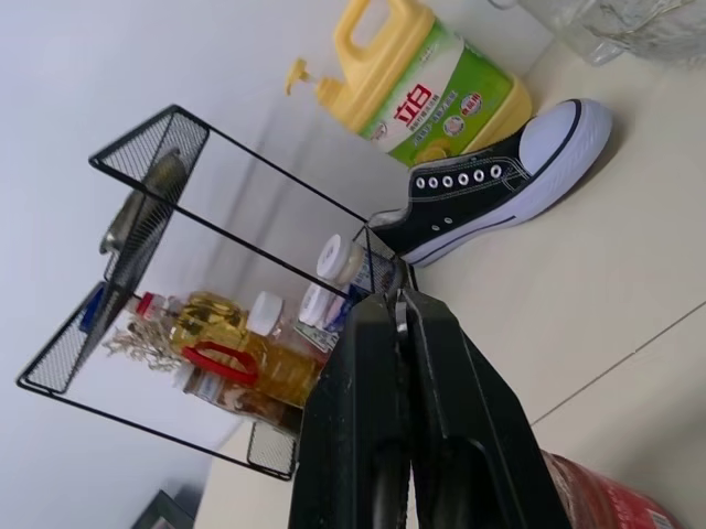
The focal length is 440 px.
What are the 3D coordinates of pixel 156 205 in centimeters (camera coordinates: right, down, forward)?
(-18.3, -5.6, 41.1)

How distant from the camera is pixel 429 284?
49.3cm

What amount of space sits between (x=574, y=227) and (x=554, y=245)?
2.0 cm

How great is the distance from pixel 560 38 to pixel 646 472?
0.382m

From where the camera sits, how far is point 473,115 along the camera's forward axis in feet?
1.493

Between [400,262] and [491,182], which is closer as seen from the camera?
[491,182]

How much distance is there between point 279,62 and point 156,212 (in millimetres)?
243

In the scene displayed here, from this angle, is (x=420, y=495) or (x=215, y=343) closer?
(x=420, y=495)

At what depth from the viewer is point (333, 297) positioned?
1.643 feet

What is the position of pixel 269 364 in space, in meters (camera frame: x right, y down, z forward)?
(-0.101, 0.128, 0.558)

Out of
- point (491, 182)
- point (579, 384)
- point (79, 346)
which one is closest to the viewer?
point (579, 384)

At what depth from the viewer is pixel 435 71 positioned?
43.4 centimetres

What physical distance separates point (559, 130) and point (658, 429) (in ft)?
0.747

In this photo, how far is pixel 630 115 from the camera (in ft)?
1.140

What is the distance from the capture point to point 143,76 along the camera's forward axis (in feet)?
1.757

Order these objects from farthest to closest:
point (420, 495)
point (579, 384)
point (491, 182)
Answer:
point (491, 182) → point (579, 384) → point (420, 495)

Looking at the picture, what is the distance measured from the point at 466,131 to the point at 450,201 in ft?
0.302

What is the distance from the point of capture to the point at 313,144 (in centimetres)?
57.9

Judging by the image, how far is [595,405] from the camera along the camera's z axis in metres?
0.254

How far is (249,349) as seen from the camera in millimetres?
555

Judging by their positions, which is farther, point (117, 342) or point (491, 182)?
point (117, 342)

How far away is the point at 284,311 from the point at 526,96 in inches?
14.24

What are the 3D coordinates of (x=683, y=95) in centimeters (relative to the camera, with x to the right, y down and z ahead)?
(24.2, -12.3, 31.2)
